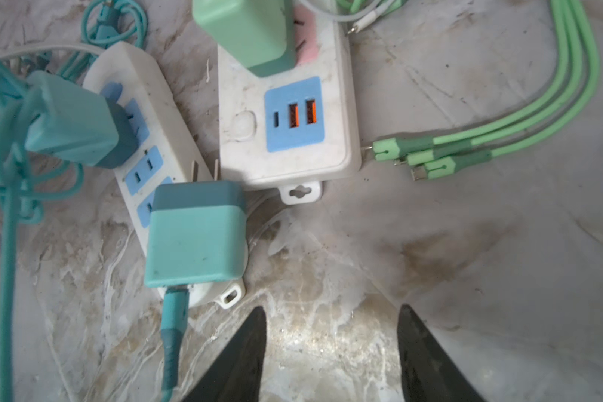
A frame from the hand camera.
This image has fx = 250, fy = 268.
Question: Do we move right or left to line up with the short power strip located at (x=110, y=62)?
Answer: left

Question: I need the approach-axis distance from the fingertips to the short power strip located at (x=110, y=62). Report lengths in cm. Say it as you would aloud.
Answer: fourteen centimetres

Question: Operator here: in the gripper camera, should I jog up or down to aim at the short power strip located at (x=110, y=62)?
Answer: up

